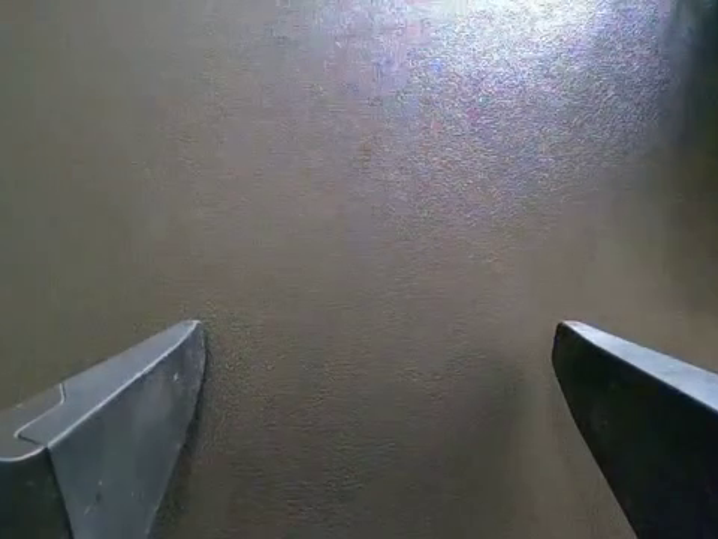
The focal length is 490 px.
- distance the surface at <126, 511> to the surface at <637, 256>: 13.1cm
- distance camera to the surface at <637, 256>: 13.1cm
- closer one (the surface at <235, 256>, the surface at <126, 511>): The surface at <126, 511>
